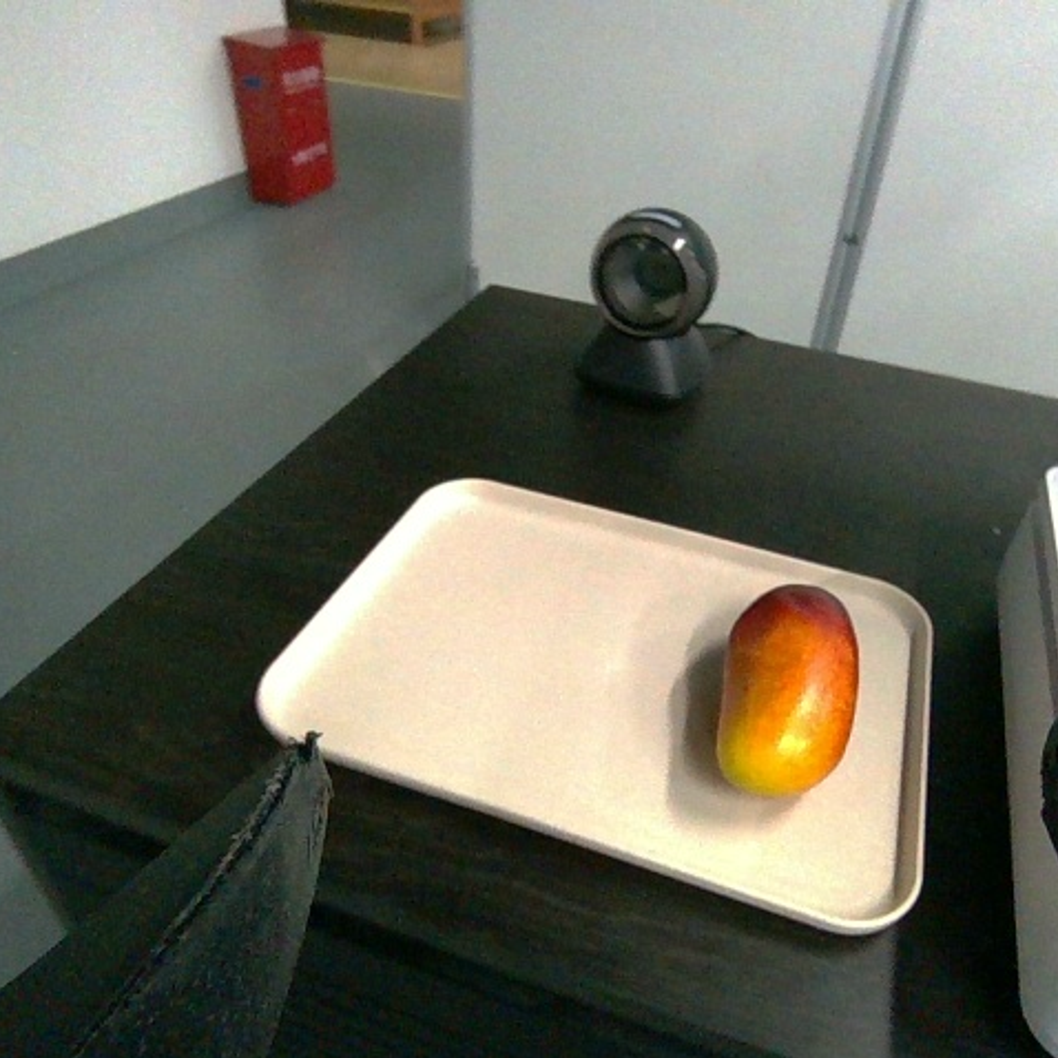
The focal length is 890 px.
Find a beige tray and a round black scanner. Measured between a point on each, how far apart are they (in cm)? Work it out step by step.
Beige tray: at (516, 642), depth ≈ 45.9 cm
Round black scanner: at (651, 299), depth ≈ 63.6 cm
Offset in the image plane ≈ 24.1 cm
Depth offset = 63.6 − 45.9 = 17.7 cm
Straight-line distance = √(offset in the image plane² + depth offset²) = √(24.1² + 17.7²) = 29.9 cm
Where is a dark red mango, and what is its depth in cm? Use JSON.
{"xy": [791, 689], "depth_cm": 37.7}
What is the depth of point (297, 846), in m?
0.09
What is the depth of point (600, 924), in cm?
34.6
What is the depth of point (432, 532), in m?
0.53
